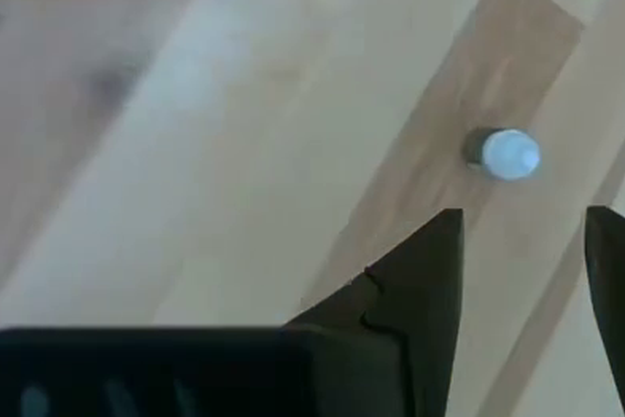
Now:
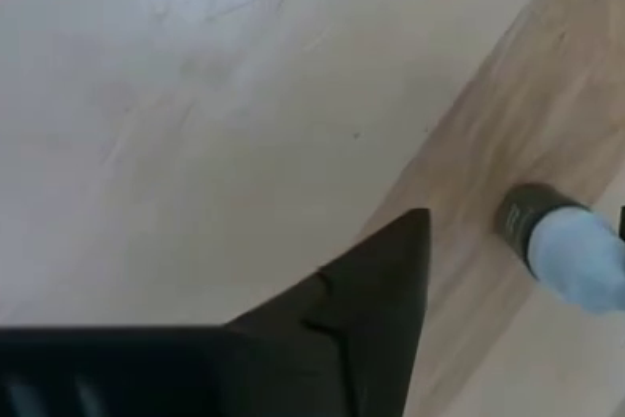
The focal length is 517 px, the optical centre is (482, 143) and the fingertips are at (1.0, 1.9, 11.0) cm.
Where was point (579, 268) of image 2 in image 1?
[511, 157]
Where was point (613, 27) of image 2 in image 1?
[520, 32]
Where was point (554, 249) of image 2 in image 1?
[496, 149]
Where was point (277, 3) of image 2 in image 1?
[321, 37]
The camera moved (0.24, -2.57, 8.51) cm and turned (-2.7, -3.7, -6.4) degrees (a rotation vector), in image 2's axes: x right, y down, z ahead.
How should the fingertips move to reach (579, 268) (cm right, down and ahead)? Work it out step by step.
In image 1: (511, 157)
Lens distortion: small
Corrected for the turn = (511, 157) rotated by (2.7, 3.7, 6.4) degrees = (544, 138)
Disparity in y = 138 - 268 = -130 px
Pixels from centre = 138 - 143 = -5 px
Depth = (focal length · move down - pixels from centre · move ahead) / disparity = (517 · (-2.57) - (-5) · 8.51) / (-130) = (-1328.69 - (-42.55)) / (-130) = -1286.14 / (-130) = 9.9 cm
Right of the camera = (x - centre x) · depth / focal length = (579 - 482) · 9.9 / 517 = 1.9 cm
Down from the camera = (y - centre y) · depth / focal length = (268 - 143) · 9.9 / 517 = 2.4 cm
Offset = (right, down, depth) - fingertips = (1.9, 2.4, 9.9) - (1.0, 1.9, 11.0) = (0.9, 0.5, -1.1) cm
Between the fingers? yes
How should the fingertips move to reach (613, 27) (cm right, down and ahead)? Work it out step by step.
In image 1: (520, 32)
Lens distortion: small
Corrected for the turn = (520, 32) rotated by (2.7, 3.7, 6.4) degrees = (568, 12)
Disparity in x = 568 - 613 = -45 px
Pixels from centre = 568 - 482 = 86 px
Depth = (focal length · move right - pixels from centre · move ahead) / disparity = (517 · 0.24 - 86 · 8.51) / (-45) = (124.08 - 731.86) / (-45) = -607.78 / (-45) = 13.5 cm
Right of the camera = (x - centre x) · depth / focal length = (613 - 482) · 13.5 / 517 = 3.4 cm
Down from the camera = (y - centre y) · depth / focal length = (27 - 143) · 13.5 / 517 = -3.0 cm
Offset = (right, down, depth) - fingertips = (3.4, -3.0, 13.5) - (1.0, 1.9, 11.0) = (2.4, -4.9, 2.5) cm
Between the fingers? no
